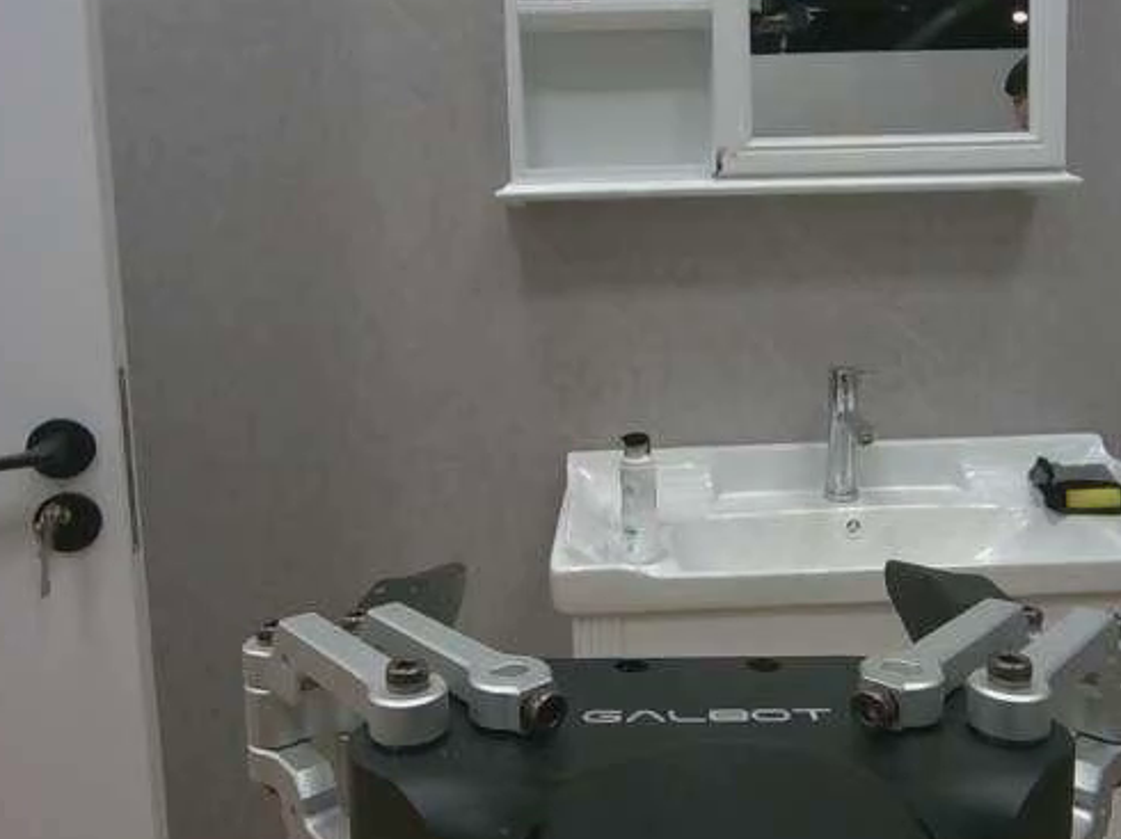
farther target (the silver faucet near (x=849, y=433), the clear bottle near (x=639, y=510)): The silver faucet
